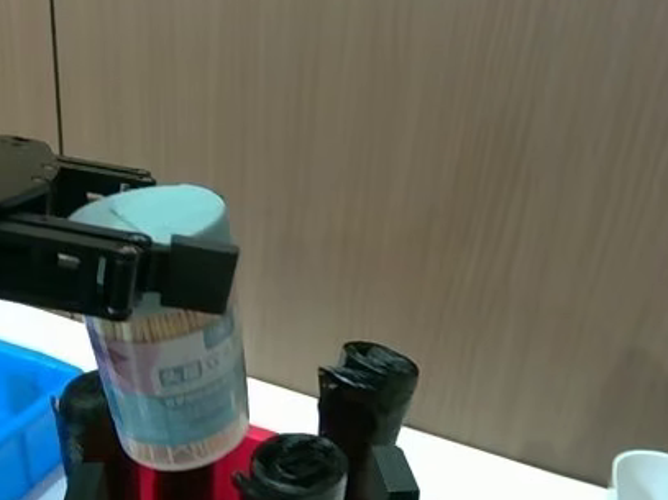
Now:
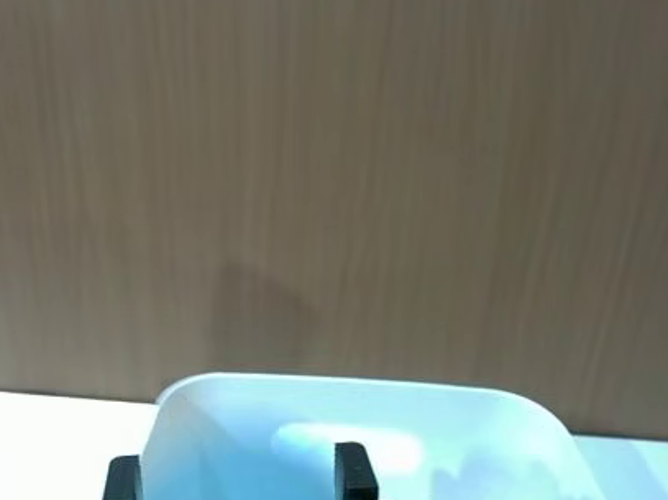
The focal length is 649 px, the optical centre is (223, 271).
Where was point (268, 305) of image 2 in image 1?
[665, 395]
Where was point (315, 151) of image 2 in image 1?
out of view
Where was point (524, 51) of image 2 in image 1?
out of view
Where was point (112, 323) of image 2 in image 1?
[497, 379]
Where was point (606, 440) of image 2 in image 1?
out of view
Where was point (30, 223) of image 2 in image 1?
[451, 280]
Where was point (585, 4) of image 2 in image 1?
out of view
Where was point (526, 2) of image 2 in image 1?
out of view
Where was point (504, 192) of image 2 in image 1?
out of view
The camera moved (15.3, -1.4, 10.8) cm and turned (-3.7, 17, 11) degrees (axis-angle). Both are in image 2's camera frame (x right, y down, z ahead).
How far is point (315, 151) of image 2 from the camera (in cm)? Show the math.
Match in image 1: out of view, so can't triangulate
Depth by eye ≈ 39.3 cm
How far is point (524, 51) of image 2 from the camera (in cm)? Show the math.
Match in image 1: out of view, so can't triangulate
Depth by eye ≈ 34.9 cm
